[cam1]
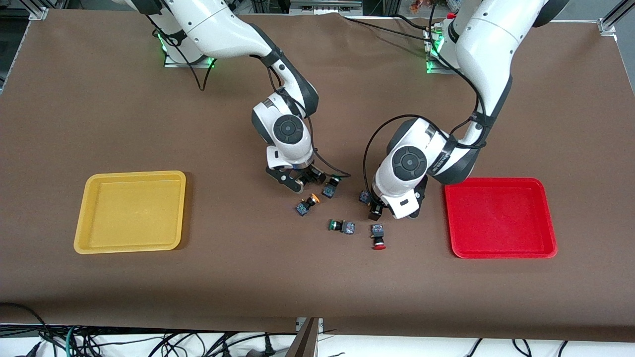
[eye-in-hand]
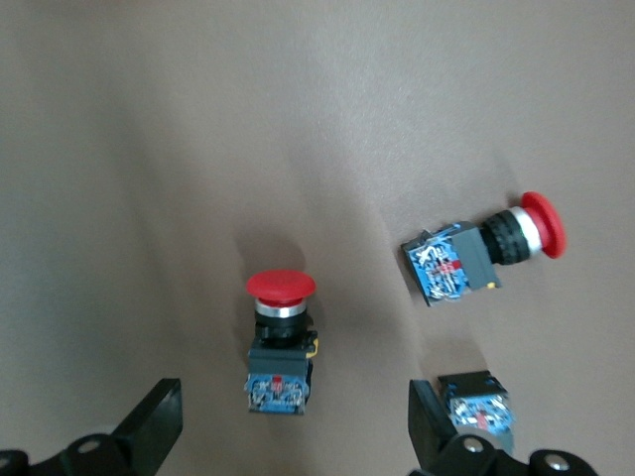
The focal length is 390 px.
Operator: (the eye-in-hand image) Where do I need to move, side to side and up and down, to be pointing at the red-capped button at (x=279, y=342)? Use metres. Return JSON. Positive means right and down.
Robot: {"right_m": -0.012, "down_m": -0.002}
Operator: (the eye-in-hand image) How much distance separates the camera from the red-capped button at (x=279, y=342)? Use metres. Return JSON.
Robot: {"result_m": 0.214}
